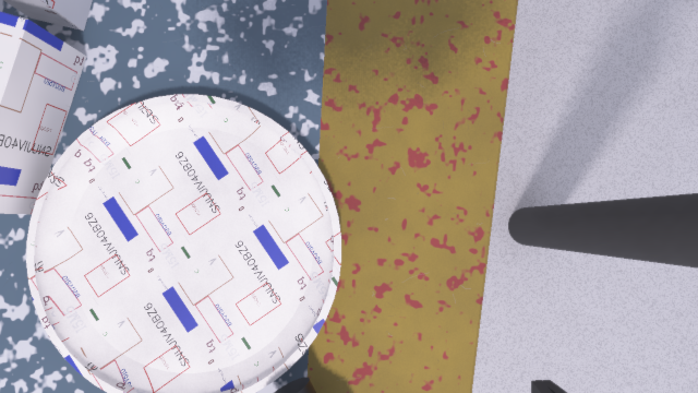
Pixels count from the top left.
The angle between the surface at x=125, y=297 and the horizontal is 0°.
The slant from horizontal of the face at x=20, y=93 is 90°.
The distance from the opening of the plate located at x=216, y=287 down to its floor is 1.2 centimetres.
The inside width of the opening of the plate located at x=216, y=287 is 17.7 centimetres.
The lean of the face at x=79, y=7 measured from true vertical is 0°.
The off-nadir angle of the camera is 3°.
